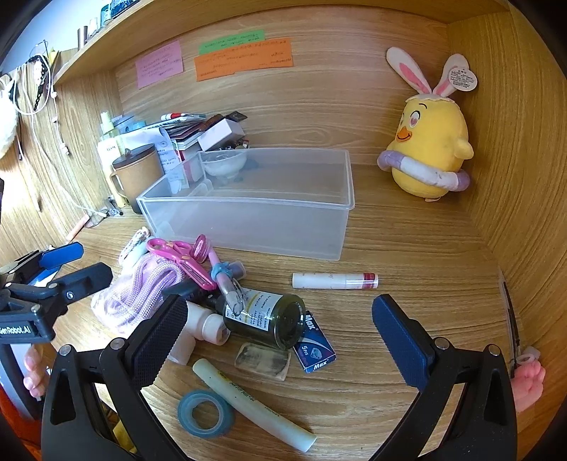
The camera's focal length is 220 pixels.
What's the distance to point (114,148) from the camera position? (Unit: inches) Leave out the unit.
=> 12.3
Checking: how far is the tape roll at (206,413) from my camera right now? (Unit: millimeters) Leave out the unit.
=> 120
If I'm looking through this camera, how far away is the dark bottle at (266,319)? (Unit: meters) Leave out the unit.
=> 0.139
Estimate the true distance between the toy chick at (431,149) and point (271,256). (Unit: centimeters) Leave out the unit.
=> 26.2
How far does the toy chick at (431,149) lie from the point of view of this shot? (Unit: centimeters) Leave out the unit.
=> 23.3
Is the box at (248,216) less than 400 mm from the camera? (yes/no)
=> Yes.
